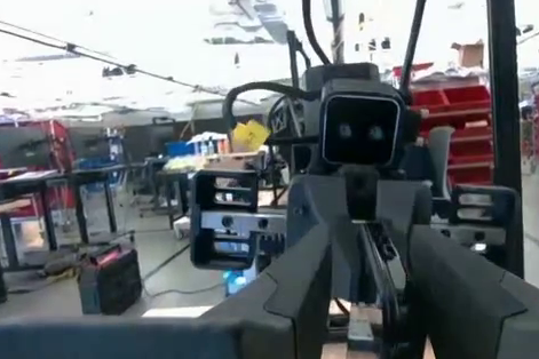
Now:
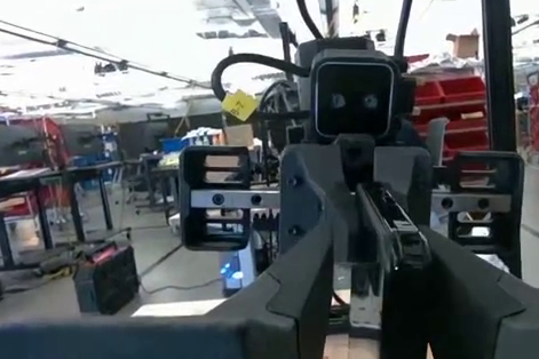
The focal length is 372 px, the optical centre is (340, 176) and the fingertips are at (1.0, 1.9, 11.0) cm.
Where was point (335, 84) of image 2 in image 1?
[343, 114]
